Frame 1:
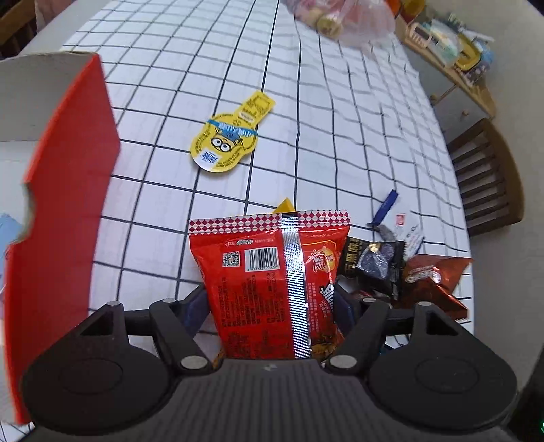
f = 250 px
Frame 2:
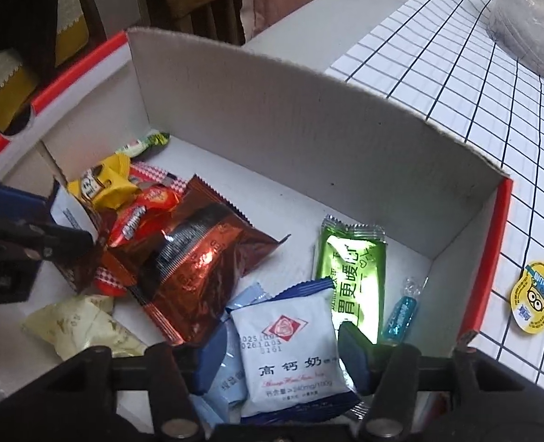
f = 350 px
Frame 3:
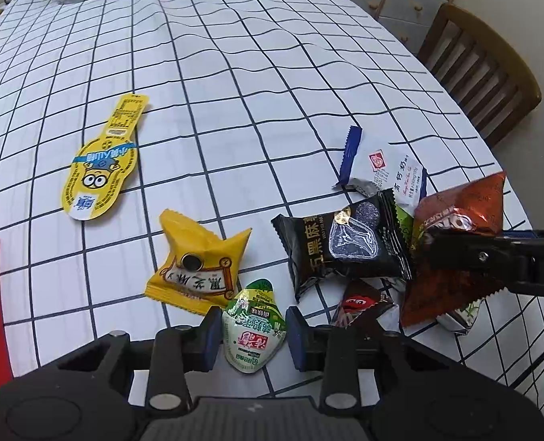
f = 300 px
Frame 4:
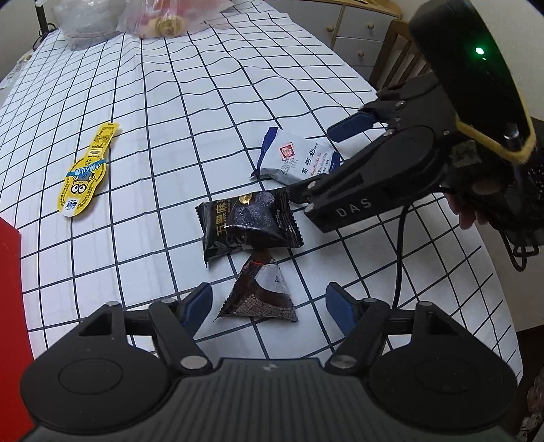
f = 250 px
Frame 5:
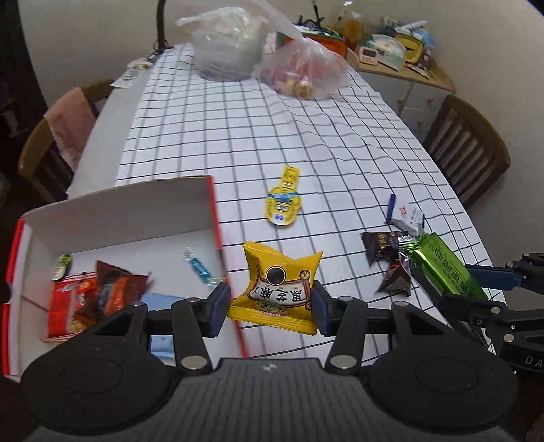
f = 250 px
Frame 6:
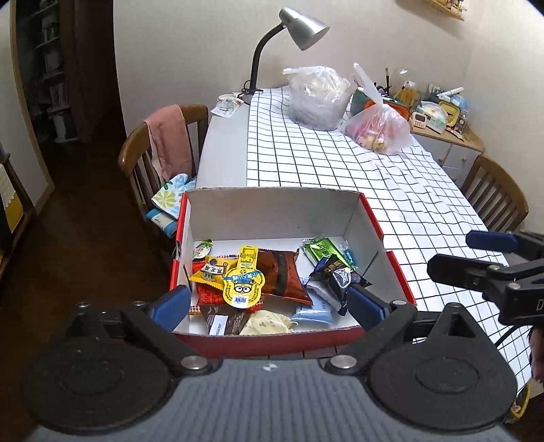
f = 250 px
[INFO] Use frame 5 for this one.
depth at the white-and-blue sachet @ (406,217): 37.6 cm
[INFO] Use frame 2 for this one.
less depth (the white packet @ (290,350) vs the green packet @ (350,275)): The white packet
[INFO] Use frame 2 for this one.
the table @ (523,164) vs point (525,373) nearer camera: Point (525,373)
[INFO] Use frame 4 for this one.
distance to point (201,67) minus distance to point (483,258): 8.4 cm
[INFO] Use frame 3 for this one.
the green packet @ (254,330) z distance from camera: 13.1 cm
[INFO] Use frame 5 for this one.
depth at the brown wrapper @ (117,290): 23.7 cm
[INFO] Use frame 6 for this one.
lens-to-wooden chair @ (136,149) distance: 62.1 cm
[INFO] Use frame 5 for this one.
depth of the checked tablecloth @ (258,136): 47.2 cm
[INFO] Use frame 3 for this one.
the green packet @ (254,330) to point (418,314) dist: 10.3 cm
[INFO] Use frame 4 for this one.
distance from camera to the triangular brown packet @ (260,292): 14.2 cm
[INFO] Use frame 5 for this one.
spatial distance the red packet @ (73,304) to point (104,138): 37.7 cm
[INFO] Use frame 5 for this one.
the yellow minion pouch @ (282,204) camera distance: 37.6 cm
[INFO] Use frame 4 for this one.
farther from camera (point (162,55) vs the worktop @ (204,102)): Point (162,55)
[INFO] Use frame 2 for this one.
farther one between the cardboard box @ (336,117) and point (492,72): Point (492,72)
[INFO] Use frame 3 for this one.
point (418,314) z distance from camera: 16.1 cm
